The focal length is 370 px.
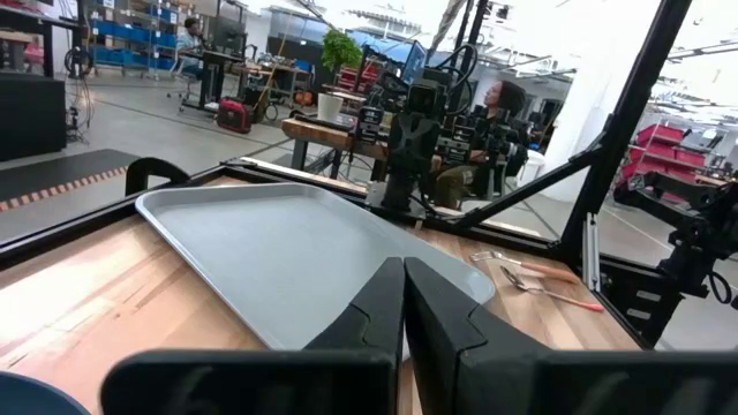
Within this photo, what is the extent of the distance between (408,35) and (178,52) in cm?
338.5

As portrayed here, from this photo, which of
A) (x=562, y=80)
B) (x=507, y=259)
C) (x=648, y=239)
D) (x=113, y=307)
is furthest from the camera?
(x=562, y=80)

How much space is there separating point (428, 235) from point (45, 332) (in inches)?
22.46

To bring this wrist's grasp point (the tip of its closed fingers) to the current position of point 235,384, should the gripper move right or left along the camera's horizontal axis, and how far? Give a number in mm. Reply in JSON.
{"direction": "left", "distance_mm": 23}

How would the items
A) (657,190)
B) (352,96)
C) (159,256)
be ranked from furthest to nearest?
(352,96) > (657,190) > (159,256)

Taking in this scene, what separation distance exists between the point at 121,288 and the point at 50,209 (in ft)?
7.924

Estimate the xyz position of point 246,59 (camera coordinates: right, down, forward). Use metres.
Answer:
(-1.822, -2.198, 5.399)

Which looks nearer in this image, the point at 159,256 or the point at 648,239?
the point at 159,256

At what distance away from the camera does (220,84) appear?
5.616 metres

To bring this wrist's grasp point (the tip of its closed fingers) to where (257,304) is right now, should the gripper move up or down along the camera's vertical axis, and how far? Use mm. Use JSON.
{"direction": "down", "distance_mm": 82}

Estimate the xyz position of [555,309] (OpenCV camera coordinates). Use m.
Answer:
(0.273, 0.147, 0.551)

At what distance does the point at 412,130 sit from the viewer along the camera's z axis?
599 millimetres

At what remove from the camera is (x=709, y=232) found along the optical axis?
69.8 centimetres

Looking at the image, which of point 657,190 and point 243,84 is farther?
point 243,84

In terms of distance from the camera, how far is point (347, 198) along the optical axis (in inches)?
30.92

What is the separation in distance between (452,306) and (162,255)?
18.09 inches

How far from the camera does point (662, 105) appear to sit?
493.2 centimetres

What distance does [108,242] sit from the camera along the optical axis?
44.2 centimetres

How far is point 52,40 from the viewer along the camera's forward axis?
3448 mm

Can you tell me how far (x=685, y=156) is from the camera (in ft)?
16.240

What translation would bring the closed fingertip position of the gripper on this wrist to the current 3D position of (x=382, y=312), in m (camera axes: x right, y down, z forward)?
(-0.008, 0.000, -0.039)

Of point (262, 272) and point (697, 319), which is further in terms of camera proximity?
point (697, 319)

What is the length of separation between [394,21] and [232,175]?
5.009 metres

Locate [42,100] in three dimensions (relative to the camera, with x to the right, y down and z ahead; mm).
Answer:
(-2491, -829, 2792)

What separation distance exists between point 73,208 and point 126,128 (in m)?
2.227

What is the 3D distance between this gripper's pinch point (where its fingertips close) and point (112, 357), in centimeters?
30.3

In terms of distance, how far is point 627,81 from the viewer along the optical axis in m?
0.666
